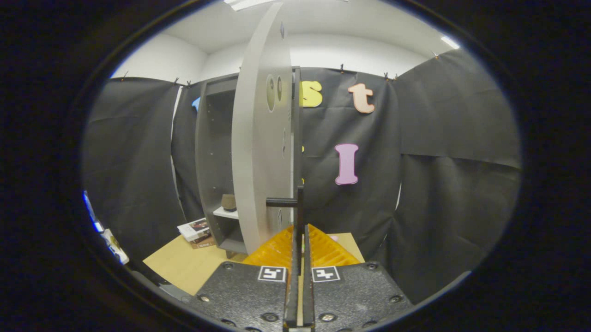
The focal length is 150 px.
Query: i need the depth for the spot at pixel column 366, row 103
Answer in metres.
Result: Roughly 0.368m.
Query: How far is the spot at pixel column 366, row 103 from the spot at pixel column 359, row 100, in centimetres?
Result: Roughly 2.3cm.
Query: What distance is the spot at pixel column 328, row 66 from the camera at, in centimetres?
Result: Roughly 36.2cm.
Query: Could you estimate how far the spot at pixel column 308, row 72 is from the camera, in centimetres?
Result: Roughly 37.1cm.
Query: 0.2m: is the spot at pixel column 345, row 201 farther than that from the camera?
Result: Yep.
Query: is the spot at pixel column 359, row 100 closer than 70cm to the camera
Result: Yep.
